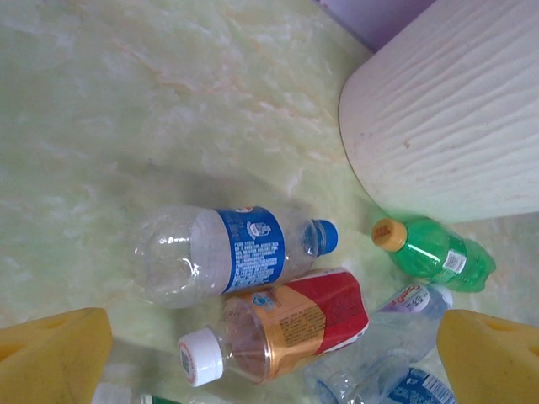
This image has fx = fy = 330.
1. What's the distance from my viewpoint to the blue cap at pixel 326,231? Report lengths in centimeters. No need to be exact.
27 cm
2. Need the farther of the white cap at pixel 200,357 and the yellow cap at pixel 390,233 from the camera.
the yellow cap
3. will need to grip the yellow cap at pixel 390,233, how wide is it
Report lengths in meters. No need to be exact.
0.03 m
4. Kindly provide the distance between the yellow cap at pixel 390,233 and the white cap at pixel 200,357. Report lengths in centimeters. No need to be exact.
21 cm
